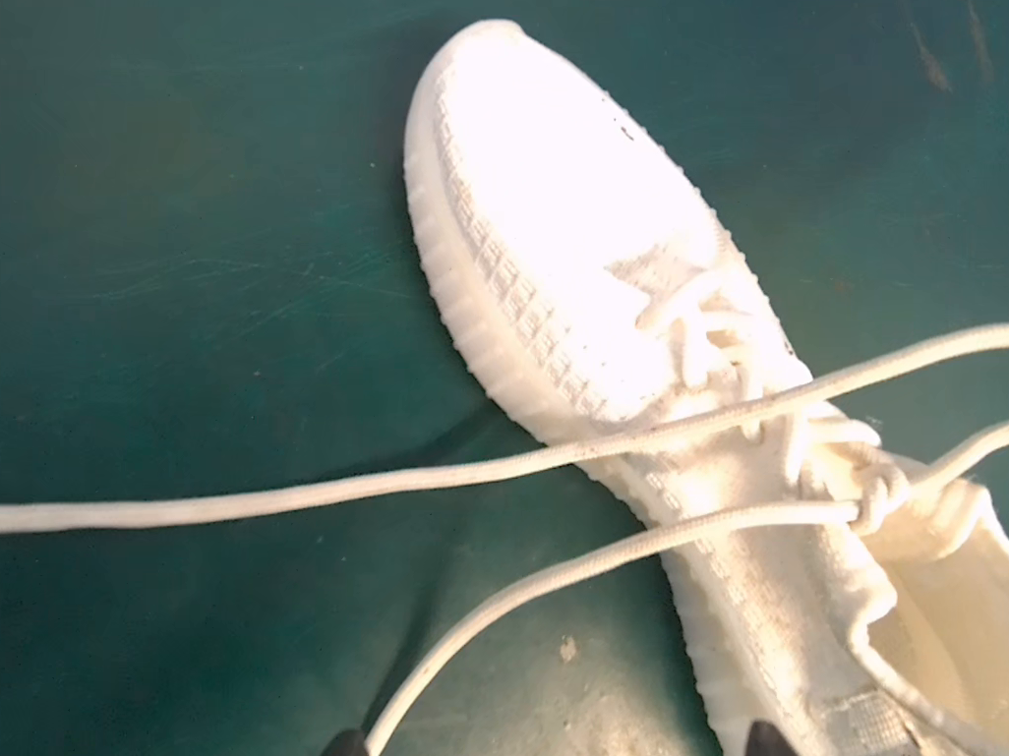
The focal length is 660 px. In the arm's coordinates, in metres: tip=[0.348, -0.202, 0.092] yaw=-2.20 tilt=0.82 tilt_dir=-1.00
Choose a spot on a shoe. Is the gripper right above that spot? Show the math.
Shoe: pixel (951, 692)
Spot straight below the gripper: (433, 667)
Gap right in the picture ≈ 0.105 m
Gap up in the picture ≈ -0.004 m
Picture right, in the arm's axes = (cos(yaw), sin(yaw)) = (cos(-2.20), sin(-2.20)) = (-0.589, -0.808)
Picture up, in the arm's axes = (-sin(yaw), cos(yaw)) = (0.808, -0.589)
Move = gap right × picture right + gap up × picture up = 0.105 × (-0.589, -0.808) + (-0.004) × (0.808, -0.589) = (-0.065, -0.082) m
Goal = tip + move = (0.348, -0.202) + (-0.065, -0.082) = (0.283, -0.284) m
Length of the move = √((-0.065)² + (-0.082)²) = 0.105 m
Lined up (within 0.02 m)? 0.105 ≥ 0.02, so no
